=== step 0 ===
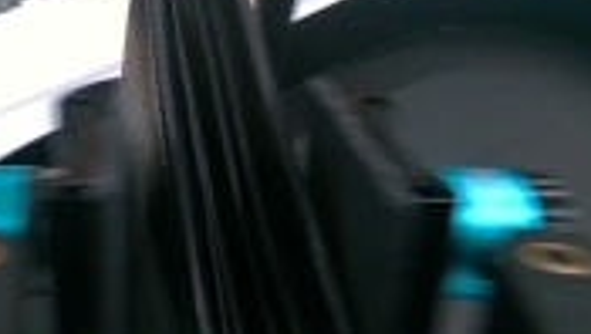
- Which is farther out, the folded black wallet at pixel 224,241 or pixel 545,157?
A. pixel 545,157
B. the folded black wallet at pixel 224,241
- A
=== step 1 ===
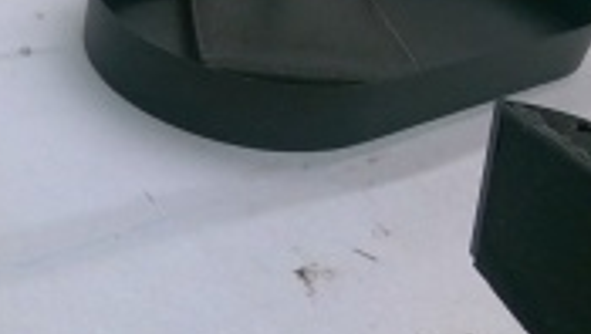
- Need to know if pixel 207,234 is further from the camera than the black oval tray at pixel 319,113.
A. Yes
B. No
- B
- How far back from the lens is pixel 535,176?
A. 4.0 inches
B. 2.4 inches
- A
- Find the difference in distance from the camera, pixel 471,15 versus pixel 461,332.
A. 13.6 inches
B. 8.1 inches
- B
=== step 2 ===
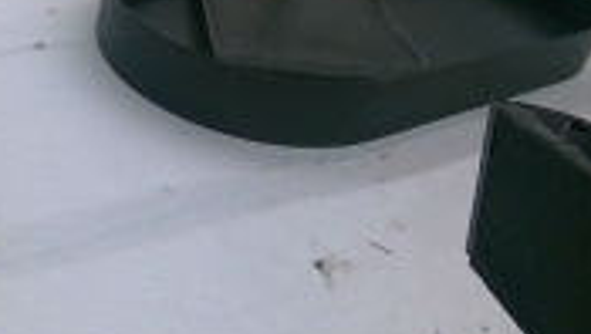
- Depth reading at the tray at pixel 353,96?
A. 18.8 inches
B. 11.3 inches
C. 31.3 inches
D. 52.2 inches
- B
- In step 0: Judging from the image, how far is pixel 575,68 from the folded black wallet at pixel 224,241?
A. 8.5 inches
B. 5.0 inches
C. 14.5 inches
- A
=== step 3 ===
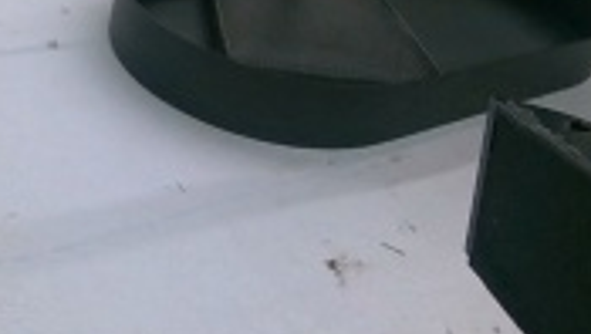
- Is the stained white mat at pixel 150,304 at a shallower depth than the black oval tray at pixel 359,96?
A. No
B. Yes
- B
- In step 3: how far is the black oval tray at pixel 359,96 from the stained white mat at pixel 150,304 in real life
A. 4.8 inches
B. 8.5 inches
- A
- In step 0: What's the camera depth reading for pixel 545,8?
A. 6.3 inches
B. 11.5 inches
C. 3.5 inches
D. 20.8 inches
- B
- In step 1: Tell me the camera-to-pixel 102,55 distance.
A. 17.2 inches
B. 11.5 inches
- B
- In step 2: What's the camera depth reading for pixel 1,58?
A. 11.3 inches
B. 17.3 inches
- A
